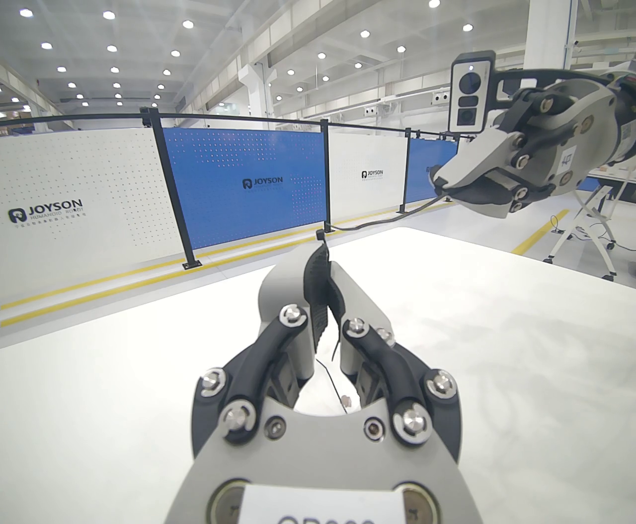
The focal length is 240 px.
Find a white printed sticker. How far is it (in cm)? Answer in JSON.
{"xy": [566, 161], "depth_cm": 17.7}
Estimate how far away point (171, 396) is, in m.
0.239
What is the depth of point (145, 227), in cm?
169.4
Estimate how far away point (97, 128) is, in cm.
144.3
